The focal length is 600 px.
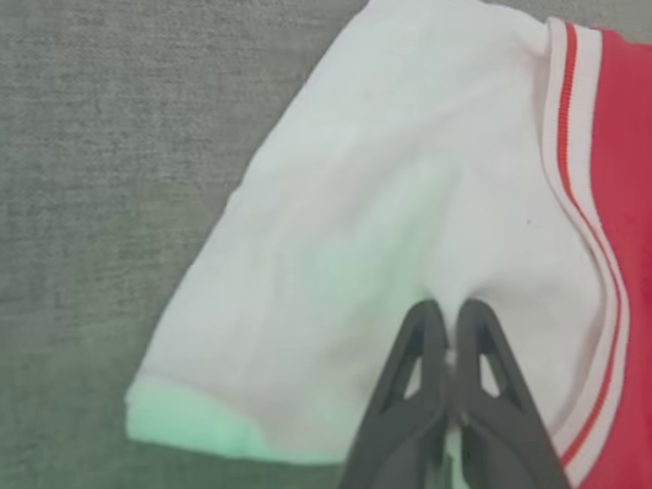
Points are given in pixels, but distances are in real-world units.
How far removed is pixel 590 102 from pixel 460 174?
0.167ft

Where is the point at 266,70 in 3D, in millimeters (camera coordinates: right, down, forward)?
(-14, -42, 150)

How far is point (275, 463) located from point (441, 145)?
77 millimetres

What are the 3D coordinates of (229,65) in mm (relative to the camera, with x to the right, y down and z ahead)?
(-22, -43, 149)

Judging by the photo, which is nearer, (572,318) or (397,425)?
(397,425)

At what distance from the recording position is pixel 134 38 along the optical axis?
0.146 m

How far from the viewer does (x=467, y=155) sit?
0.140m

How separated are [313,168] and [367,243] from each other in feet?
0.073

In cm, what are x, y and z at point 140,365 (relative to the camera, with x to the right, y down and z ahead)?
(-3.3, 2.2, 12.1)

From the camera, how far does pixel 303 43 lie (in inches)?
6.14

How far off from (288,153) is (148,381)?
2.16 inches

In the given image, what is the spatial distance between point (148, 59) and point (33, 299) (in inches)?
2.29

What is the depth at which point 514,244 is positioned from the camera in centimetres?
13.2

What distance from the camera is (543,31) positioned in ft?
0.527

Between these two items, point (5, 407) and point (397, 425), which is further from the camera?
point (5, 407)

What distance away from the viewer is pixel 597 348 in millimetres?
127

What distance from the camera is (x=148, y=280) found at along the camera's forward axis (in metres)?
0.127

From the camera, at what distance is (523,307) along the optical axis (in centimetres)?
12.6

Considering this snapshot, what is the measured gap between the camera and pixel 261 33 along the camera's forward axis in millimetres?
155

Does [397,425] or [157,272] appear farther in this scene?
[157,272]
